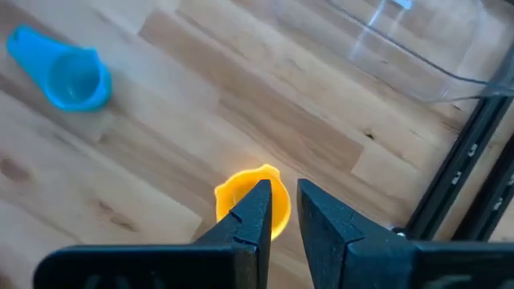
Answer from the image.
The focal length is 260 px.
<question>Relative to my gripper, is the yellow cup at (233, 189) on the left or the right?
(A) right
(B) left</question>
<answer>(B) left</answer>
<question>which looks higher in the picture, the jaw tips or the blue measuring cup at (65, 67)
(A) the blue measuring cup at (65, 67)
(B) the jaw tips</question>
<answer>(A) the blue measuring cup at (65, 67)</answer>
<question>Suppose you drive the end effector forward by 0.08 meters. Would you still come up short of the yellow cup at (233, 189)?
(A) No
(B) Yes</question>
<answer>(B) Yes</answer>
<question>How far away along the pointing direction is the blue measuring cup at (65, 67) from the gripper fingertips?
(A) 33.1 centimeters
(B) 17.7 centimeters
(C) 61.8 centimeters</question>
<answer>(B) 17.7 centimeters</answer>
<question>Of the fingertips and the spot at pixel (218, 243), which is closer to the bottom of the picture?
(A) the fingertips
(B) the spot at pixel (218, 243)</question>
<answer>(B) the spot at pixel (218, 243)</answer>
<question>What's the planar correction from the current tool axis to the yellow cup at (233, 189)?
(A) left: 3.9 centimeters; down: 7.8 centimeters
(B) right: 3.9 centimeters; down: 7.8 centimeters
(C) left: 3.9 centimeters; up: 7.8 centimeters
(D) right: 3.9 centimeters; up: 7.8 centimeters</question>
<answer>(A) left: 3.9 centimeters; down: 7.8 centimeters</answer>
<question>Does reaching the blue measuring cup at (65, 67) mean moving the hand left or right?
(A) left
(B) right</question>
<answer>(A) left</answer>
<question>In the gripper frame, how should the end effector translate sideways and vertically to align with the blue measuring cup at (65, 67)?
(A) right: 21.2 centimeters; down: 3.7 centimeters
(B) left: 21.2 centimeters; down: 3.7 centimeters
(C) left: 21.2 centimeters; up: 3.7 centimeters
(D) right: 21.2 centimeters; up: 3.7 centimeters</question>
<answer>(C) left: 21.2 centimeters; up: 3.7 centimeters</answer>
